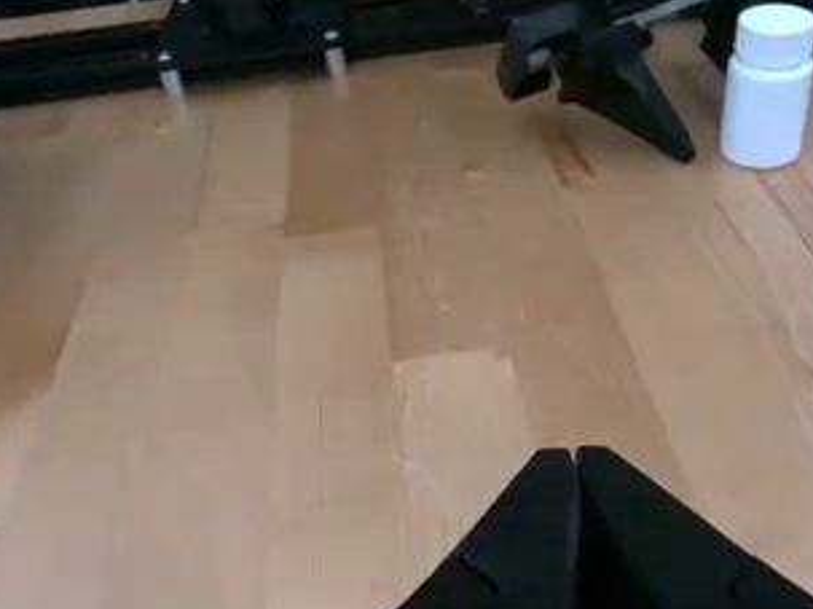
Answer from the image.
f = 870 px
I'm curious, is the bottle narrower than 0.06 meters? Reply YES or NO.
YES
Should the white cap seen at [774, 25] be moved right or left so that it lands in the horizontal middle of the photo?
left
For the bottle to end up horizontally centred in the image, which way sideways does it need to move?
left
